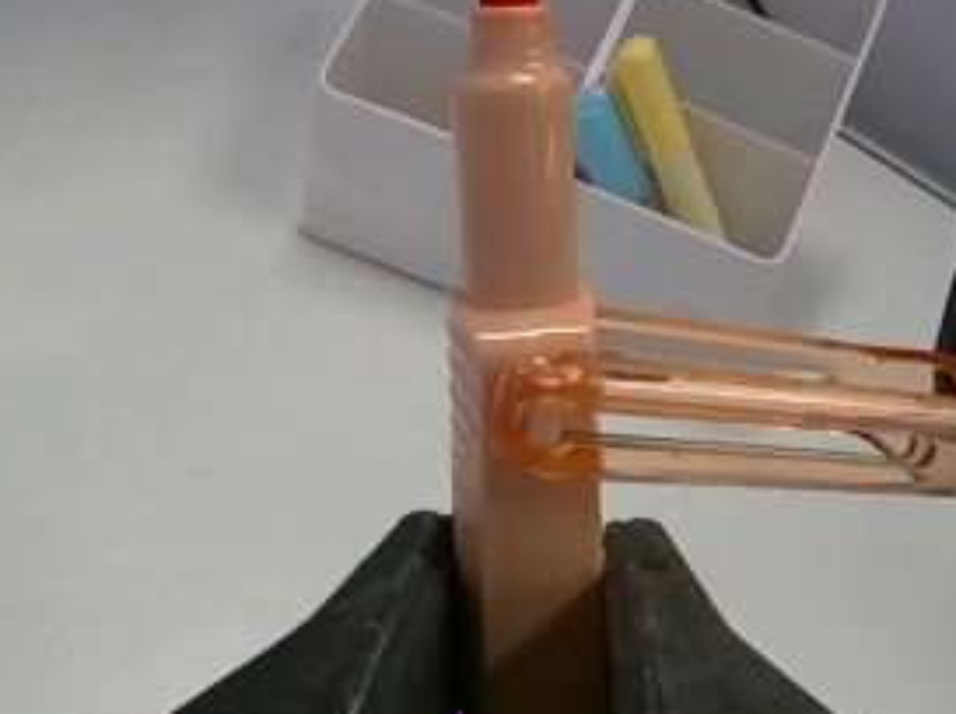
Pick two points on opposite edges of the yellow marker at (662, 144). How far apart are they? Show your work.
Real size: about 7.3 cm
Endpoints: (626, 44), (692, 225)
Size in pixels = sqrt((692 - 626)^2 + (225 - 44)^2) = 193 px
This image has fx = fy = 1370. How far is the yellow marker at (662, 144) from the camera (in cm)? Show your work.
Depth = focal length * real size / size in pixels = 1370 * 7.3 / 193 = 51.8 cm
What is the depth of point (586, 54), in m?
0.574
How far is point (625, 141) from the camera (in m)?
0.505
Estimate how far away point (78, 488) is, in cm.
43.1
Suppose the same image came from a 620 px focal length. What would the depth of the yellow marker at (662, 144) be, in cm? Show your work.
Depth = focal length * real size / size in pixels = 620 * 7.3 / 193 = 23.5 cm
